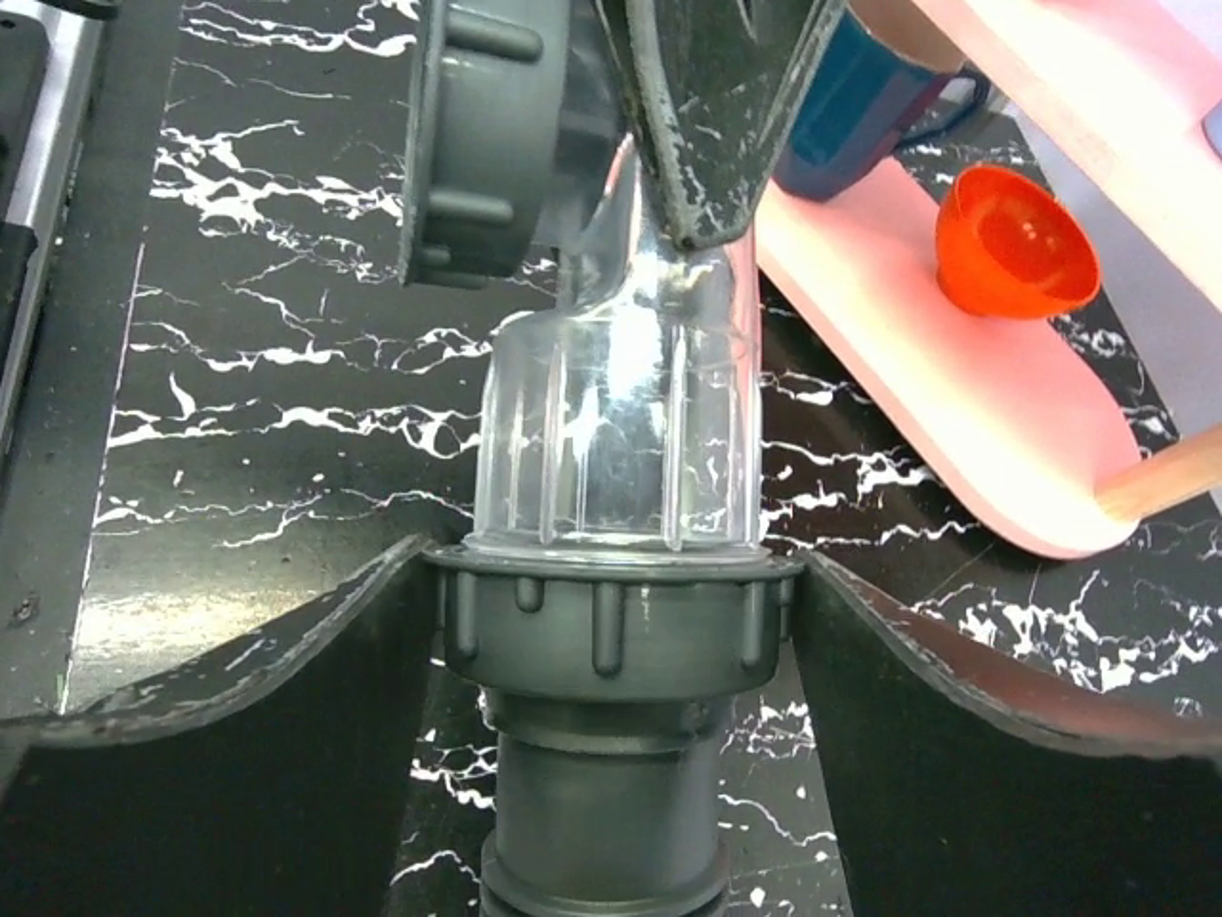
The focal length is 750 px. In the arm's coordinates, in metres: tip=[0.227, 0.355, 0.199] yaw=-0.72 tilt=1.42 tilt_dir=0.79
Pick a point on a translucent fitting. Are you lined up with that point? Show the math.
Translucent fitting: at (621, 392)
Spot straight below the gripper: (609, 564)
Gap right in the image ≈ -0.011 m
Gap up in the image ≈ 0.013 m
Image right, in the arm's axes = (cos(yaw), sin(yaw)) = (cos(-0.72), sin(-0.72)) = (0.752, -0.659)
Image up, in the arm's axes = (-sin(yaw), cos(yaw)) = (0.659, 0.752)
Move = gap right · image right + gap up · image up = -0.011 · (0.752, -0.659) + 0.013 · (0.659, 0.752) = (0.000, 0.017) m
Goal = tip + move = (0.227, 0.355) + (0.000, 0.017) = (0.227, 0.372) m
Length of the move = √(0.000² + 0.017²) = 0.017 m
Lined up (within 0.02 m)? 0.017 < 0.02, so yes
